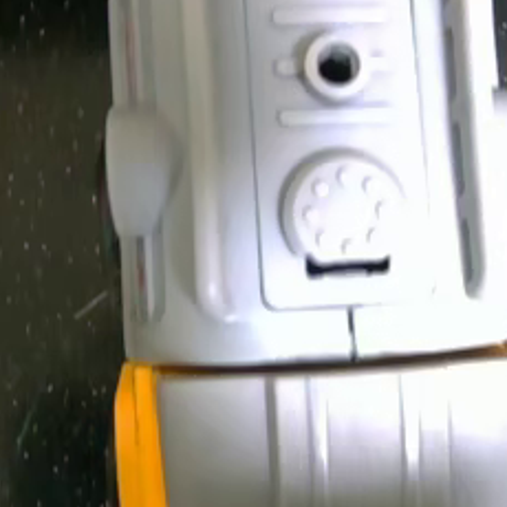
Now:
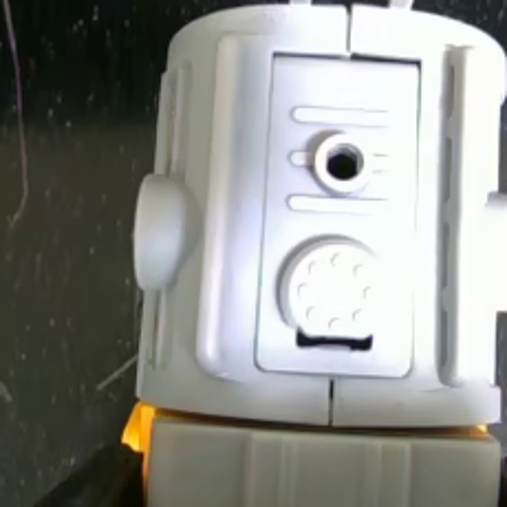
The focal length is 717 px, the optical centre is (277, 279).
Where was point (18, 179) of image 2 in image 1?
out of view
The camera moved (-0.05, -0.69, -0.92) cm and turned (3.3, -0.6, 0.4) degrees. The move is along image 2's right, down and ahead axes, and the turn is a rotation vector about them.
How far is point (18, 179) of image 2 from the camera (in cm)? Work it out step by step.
In image 1: out of view, so can't triangulate
Depth by eye ≈ 15.0 cm
